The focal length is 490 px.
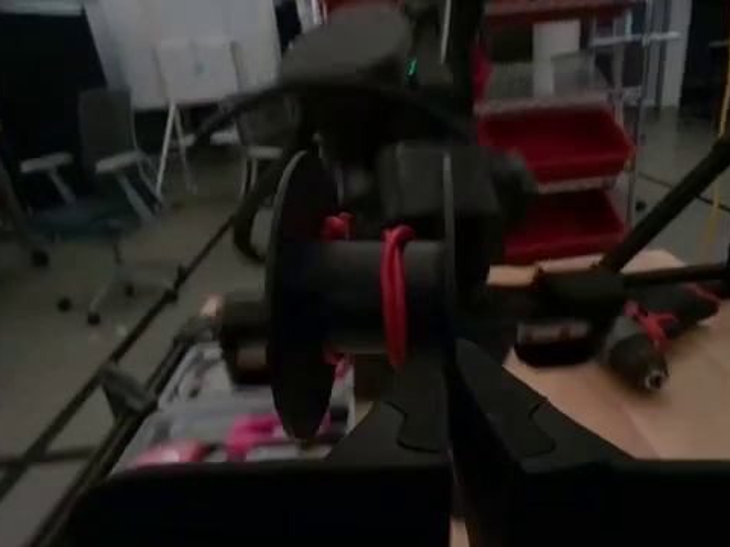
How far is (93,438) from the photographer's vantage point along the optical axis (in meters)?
1.838

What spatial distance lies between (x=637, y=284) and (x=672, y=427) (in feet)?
0.884

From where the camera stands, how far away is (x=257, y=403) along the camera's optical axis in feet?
1.639

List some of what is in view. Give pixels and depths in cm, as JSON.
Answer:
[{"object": "black spool", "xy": [359, 297], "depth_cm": 11.4}]

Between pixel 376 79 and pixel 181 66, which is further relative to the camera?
pixel 181 66

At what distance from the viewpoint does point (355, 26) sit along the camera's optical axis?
0.244 m

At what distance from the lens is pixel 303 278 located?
11.5cm

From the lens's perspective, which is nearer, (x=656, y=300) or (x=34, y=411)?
(x=656, y=300)

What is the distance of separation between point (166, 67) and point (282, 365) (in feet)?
16.822

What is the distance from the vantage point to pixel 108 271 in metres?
3.506

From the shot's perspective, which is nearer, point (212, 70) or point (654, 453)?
point (654, 453)

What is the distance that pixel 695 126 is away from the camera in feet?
16.561

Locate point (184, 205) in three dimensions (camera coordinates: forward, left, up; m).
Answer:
(4.872, 1.711, 0.647)

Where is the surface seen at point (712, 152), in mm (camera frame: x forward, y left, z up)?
(545, -410, 143)

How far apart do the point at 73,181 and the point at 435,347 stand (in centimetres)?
341.9

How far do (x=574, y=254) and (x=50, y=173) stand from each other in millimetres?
2846

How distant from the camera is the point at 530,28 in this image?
1.948 m

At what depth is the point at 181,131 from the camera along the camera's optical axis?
190.82 inches
